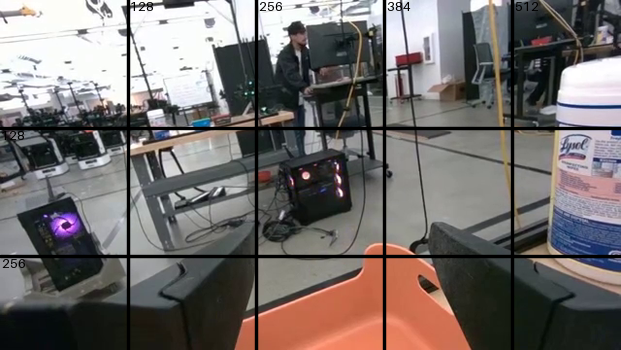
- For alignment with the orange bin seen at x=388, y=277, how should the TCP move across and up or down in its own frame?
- Jog 63 millimeters right and 139 millimeters down.
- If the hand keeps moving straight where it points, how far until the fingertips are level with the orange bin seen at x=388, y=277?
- 157 millimeters from the fingertips.
